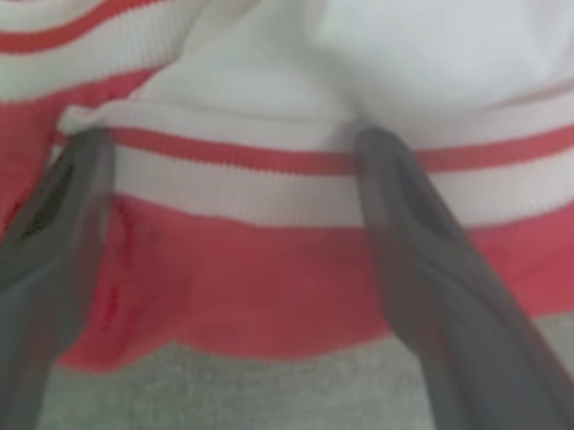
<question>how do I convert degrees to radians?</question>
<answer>Multiply the degrees by pi and divide by 180.</answer>
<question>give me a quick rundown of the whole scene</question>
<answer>Two dark grey gripper fingers reach in from the bottom, over a bunched-up piece of red and white fabric with striped ribbed bands. The fabric lies on a plain grey surface. The picture is blurry.</answer>
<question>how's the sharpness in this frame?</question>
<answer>soft and blurry</answer>
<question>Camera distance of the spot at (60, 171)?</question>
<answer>88 mm</answer>
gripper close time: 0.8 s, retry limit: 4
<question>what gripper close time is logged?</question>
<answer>The logged gripper close time is 0.8 s.</answer>
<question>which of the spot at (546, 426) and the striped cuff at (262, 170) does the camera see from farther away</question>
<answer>the striped cuff at (262, 170)</answer>
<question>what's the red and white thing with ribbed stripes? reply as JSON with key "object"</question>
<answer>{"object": "piece of fabric, probably a garment"}</answer>
